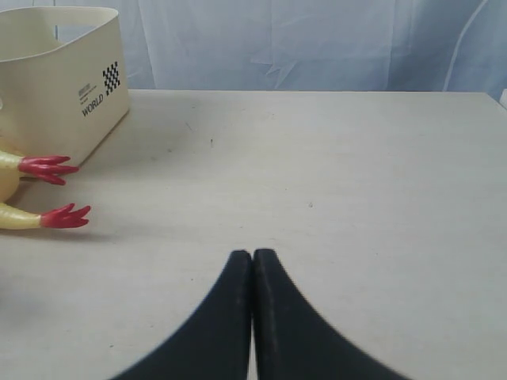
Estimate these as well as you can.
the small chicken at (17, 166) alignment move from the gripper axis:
Left by 20.7 cm and down by 4.3 cm.
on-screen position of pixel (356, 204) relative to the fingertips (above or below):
Above.
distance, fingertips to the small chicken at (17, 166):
31.3 cm.
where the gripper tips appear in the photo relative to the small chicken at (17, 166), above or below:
Below.
